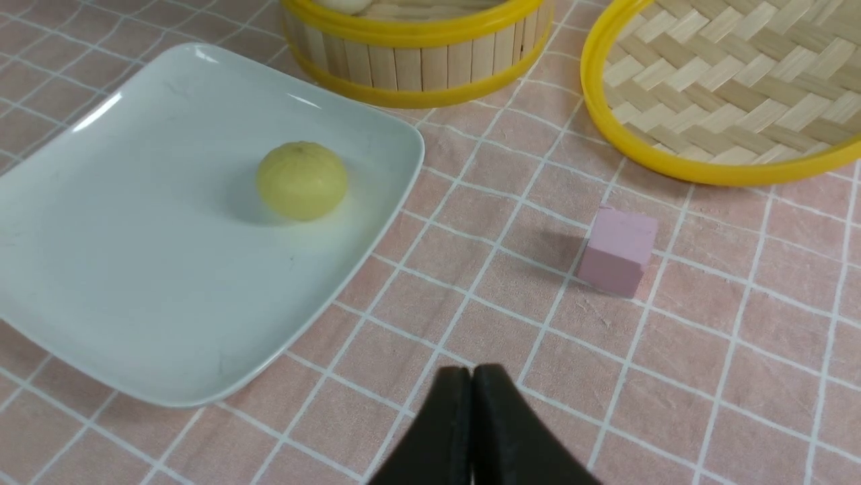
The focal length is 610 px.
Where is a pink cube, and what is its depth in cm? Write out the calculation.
Pixel: (614, 263)
Opposite edges: (606, 290), (629, 213)
Span in the image = sqrt((629 - 606)**2 + (290 - 213)**2) = 80 px
True span ~ 4.7 cm
Depth = focal length * true span / span in the image = 610 * 4.7 / 80 = 35.8 cm
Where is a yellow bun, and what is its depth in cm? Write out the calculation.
Pixel: (300, 170)
Opposite edges: (256, 181), (347, 181)
Span in the image = 347 - 256 = 91 px
True span ~ 5.4 cm
Depth = focal length * true span / span in the image = 610 * 5.4 / 91 = 36.2 cm
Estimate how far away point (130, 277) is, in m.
0.373
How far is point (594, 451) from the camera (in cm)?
30.7
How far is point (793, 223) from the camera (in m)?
0.389
